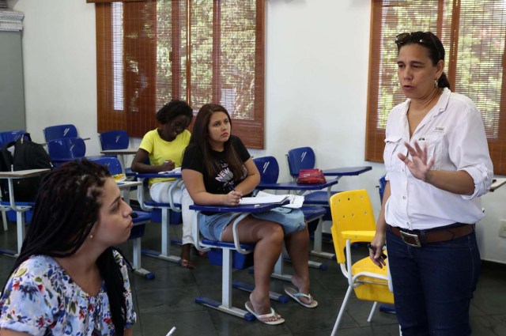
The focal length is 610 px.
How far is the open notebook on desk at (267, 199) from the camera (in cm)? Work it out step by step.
Endpoints: (240, 199), (303, 204)
Physical size ≈ 37.2 cm
Apparent size = √((303 - 240)² + (204 - 199)²) = 63 px
Distance = focal length × physical size / apparent size = 610 × 37.2 / 63 = 360.2 cm
